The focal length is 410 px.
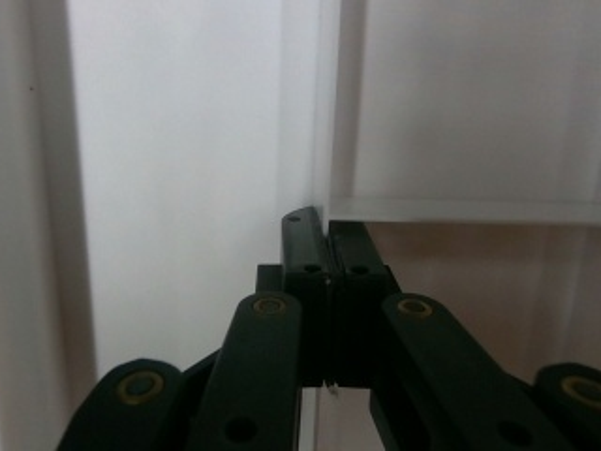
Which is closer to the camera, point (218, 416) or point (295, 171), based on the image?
point (218, 416)

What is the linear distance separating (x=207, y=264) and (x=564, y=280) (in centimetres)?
16.4

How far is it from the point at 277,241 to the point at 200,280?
42 mm

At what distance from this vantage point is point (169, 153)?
0.582ft

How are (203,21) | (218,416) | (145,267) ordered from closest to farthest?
(218,416) → (203,21) → (145,267)

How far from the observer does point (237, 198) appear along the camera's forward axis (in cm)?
18.3

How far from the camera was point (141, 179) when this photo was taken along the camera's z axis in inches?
7.07

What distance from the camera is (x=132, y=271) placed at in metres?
0.189

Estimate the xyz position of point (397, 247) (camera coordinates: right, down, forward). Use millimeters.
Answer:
(43, 10, 184)

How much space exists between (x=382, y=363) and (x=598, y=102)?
17.0 cm

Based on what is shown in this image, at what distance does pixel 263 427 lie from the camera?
49mm

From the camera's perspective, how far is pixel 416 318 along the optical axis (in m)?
0.073

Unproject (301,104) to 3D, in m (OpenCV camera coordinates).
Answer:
(0.000, -0.052, 0.174)

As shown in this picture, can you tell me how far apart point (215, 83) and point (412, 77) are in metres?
0.083

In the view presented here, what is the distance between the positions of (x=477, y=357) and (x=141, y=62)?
0.168 metres

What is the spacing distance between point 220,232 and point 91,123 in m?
0.074

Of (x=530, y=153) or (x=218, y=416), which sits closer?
(x=218, y=416)

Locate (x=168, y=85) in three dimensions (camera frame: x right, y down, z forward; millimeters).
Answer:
(-57, -60, 172)

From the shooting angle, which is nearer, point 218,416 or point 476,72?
point 218,416

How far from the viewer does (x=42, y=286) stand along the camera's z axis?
0.181 m

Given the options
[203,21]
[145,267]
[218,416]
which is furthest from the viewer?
[145,267]

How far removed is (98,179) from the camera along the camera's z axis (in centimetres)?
17.9

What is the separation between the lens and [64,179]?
6.99 inches
